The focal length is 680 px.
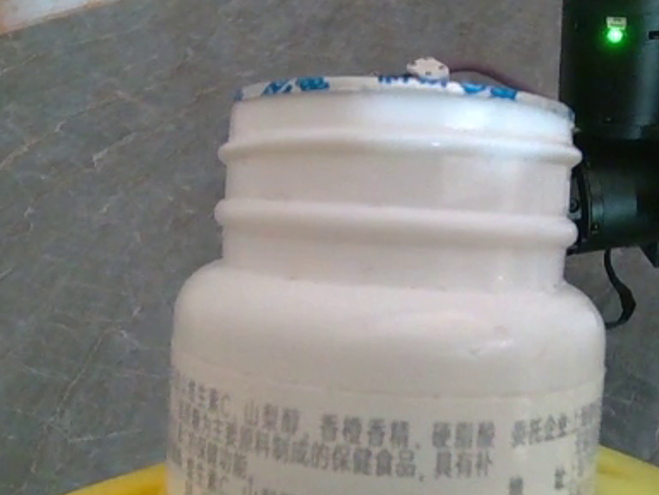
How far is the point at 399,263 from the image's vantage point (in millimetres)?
58

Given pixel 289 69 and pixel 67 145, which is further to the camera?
pixel 289 69

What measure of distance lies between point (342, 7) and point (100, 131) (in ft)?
0.778

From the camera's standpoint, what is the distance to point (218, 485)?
0.202 ft

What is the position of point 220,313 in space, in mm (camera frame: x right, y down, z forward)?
(-10, 6, 63)

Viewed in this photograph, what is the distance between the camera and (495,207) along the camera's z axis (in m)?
0.059

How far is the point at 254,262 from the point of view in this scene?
0.210 ft

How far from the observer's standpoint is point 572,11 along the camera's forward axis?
0.838ft

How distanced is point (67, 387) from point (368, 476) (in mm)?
269

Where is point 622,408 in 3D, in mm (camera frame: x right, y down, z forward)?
(138, 76, 313)

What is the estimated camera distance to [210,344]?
6.4 cm

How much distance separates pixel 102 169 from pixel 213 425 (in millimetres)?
353

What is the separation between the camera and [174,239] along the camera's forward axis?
359 millimetres

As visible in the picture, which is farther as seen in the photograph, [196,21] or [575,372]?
[196,21]

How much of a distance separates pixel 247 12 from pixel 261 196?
49.9 centimetres

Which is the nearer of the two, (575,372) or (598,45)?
(575,372)

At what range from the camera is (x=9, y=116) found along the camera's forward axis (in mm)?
414

